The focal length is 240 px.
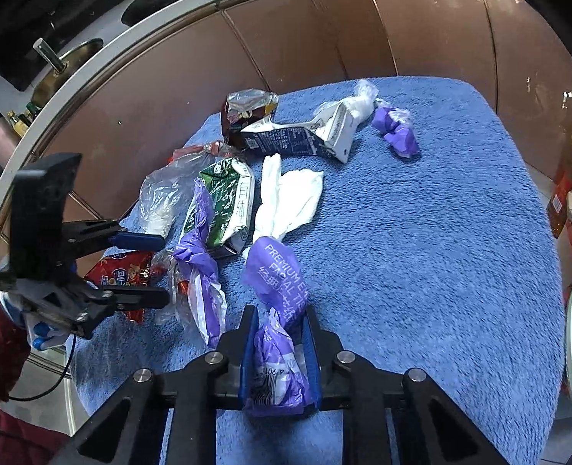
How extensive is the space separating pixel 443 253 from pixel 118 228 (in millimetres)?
287

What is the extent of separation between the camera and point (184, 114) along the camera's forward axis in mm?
495

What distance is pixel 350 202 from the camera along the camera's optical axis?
0.186 meters

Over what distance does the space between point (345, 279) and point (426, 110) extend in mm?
237

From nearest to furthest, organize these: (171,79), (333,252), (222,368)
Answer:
(222,368), (333,252), (171,79)

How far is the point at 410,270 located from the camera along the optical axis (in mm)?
132

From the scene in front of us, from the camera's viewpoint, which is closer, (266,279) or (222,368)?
(222,368)

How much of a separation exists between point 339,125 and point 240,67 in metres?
0.478

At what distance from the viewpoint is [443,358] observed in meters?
0.093

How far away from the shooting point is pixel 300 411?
85 mm

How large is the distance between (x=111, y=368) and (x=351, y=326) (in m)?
0.253

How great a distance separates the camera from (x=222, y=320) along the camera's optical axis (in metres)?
0.146

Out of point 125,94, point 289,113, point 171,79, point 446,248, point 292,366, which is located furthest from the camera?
point 171,79

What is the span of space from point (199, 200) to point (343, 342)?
0.146 metres

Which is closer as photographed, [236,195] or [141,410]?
[141,410]

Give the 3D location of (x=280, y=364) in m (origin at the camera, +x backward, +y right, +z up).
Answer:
(-0.090, -0.002, -0.056)

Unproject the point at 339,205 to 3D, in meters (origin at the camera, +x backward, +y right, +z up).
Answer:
(-0.189, 0.043, 0.023)

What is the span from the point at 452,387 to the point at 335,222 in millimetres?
141

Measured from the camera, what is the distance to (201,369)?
6.4 centimetres

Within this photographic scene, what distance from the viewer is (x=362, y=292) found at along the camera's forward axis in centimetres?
13.8

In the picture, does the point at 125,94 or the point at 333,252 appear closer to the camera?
the point at 333,252

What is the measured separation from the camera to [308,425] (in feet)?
0.319

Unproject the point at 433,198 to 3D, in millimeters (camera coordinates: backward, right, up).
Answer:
(-154, 112, 28)
